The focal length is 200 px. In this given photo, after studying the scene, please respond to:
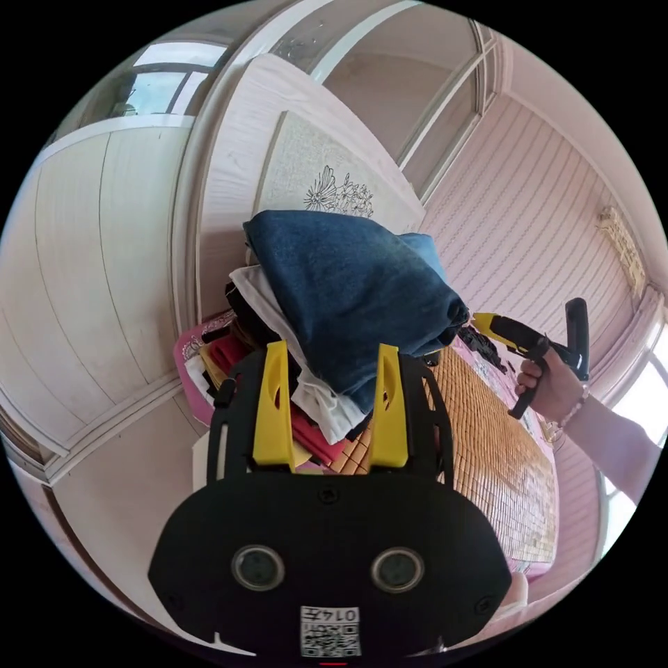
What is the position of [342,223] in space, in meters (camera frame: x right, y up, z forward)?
(0.007, 0.163, 0.245)

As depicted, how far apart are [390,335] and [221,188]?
34.6 centimetres

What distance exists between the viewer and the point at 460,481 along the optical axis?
0.384 m

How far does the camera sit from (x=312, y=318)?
0.194 metres

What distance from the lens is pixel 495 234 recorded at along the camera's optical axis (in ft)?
4.423

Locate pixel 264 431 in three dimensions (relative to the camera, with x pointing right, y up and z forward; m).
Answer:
(-0.028, -0.035, 0.067)

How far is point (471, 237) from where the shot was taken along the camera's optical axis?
1491 mm

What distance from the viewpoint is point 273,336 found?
22.7 cm

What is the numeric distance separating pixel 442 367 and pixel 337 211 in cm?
69.4

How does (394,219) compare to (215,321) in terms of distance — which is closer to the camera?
(215,321)

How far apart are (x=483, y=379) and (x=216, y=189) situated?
52.42 inches

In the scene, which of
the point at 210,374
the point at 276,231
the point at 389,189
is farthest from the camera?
the point at 389,189

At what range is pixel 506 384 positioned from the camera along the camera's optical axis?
1.110 metres

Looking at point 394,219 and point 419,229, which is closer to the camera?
point 394,219

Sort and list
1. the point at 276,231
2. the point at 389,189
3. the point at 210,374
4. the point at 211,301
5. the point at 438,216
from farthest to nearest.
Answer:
the point at 438,216 → the point at 389,189 → the point at 211,301 → the point at 210,374 → the point at 276,231

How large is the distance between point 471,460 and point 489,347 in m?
1.157

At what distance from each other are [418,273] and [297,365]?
22.6 centimetres

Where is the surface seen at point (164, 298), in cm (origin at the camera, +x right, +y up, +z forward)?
(-47.8, 11.8, 40.7)

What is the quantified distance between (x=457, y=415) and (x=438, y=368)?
0.680ft

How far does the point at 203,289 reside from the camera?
32.9 centimetres

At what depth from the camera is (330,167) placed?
37.4 centimetres

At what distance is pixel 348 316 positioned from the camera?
8.21 inches

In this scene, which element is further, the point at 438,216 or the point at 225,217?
the point at 438,216
